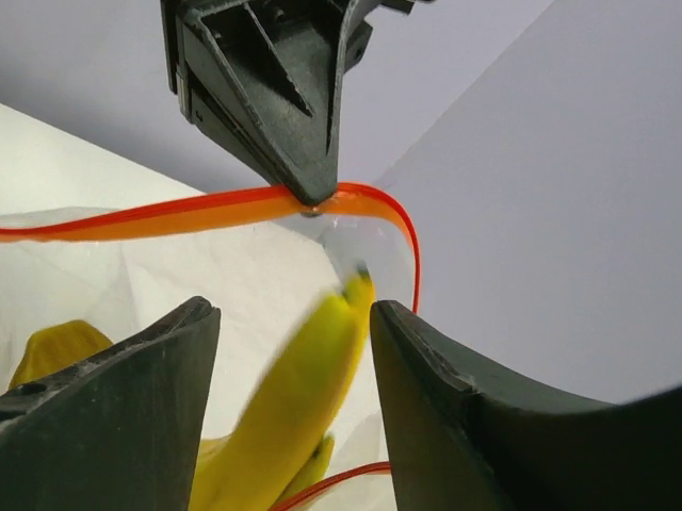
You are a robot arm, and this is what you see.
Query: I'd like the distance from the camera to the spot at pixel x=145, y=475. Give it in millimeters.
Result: 81mm
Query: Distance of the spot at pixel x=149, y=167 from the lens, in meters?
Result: 0.691m
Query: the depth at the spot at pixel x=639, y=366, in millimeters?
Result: 589mm
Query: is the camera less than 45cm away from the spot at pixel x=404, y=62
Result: no
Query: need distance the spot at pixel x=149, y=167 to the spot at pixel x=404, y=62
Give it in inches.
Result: 17.3in
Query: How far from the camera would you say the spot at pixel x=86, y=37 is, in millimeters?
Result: 536mm
